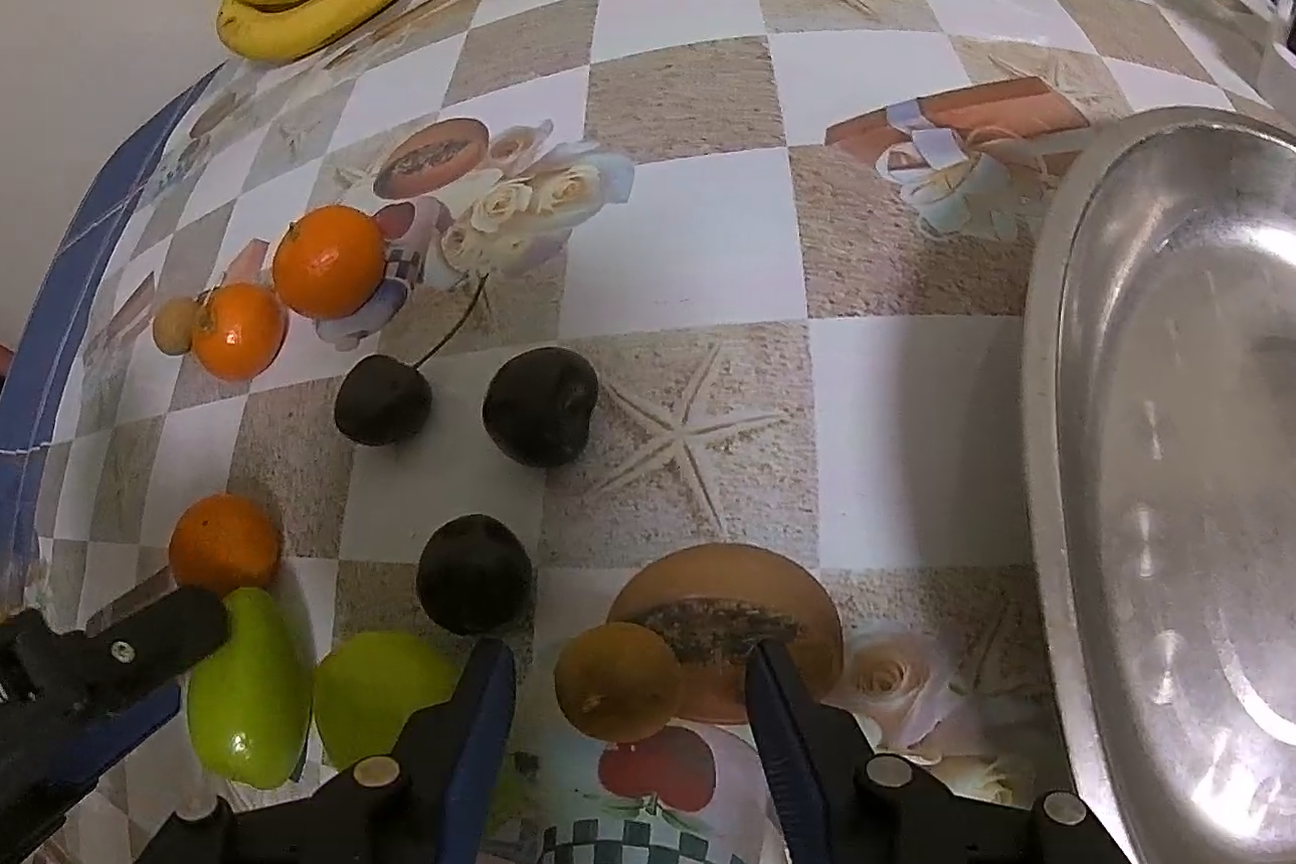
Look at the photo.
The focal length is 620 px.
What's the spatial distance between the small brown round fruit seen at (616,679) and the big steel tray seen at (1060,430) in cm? 9.6 centimeters
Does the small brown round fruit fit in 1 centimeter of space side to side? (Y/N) N
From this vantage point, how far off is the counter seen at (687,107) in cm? 17.2 centimeters
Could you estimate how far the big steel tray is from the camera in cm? 9.2 centimeters
